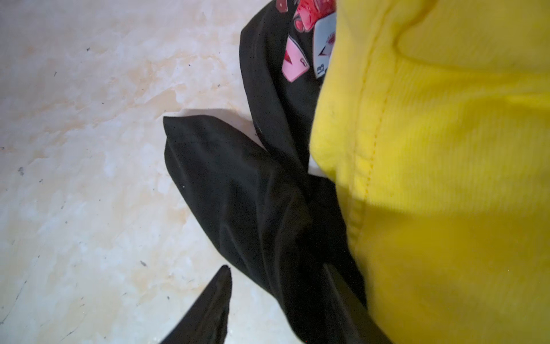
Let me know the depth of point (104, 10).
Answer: 0.246 m
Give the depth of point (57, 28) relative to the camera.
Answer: 0.252 m
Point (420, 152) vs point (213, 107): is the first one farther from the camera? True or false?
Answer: false
